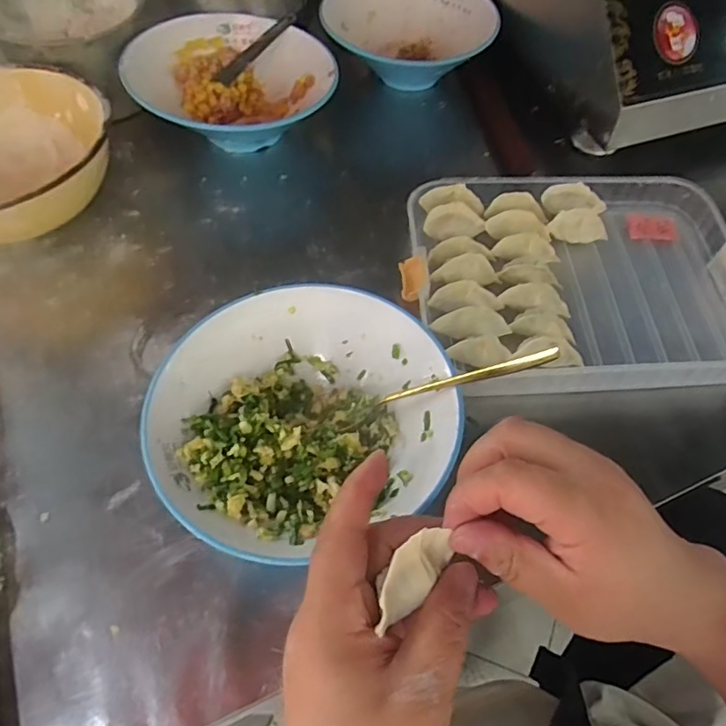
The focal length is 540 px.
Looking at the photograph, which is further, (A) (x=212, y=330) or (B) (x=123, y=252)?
(B) (x=123, y=252)

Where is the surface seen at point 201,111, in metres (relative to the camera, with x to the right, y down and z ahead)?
(-0.158, -0.253, 0.600)

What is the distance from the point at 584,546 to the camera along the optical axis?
8.54 inches

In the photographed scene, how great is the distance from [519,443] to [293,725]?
15.1 centimetres

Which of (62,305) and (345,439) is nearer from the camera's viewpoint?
(345,439)

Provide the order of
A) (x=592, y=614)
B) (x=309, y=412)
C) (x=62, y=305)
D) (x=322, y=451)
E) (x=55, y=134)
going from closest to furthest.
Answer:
1. (x=592, y=614)
2. (x=322, y=451)
3. (x=309, y=412)
4. (x=62, y=305)
5. (x=55, y=134)

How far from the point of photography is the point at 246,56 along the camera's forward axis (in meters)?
0.65

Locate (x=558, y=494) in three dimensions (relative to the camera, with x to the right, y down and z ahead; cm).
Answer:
(8.5, 5.7, 22.1)

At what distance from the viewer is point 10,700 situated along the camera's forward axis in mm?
333

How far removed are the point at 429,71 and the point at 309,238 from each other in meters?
0.29

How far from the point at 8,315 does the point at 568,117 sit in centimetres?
59.1

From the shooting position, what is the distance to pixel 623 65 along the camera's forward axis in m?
0.51

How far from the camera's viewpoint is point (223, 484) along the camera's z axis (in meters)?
0.35

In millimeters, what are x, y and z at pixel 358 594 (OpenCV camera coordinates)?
(0, 98, 225)

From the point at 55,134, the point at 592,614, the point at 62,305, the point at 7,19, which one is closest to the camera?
the point at 592,614

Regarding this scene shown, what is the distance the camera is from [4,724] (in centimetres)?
32.5

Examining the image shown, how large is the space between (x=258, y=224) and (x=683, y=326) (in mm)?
413

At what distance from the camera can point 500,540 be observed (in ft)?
0.77

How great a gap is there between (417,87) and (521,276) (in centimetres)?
33.2

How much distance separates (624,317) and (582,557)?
0.33 meters

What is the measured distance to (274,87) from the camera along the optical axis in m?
0.65

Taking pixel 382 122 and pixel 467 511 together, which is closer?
pixel 467 511

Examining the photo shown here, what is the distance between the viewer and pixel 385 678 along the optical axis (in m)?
0.21
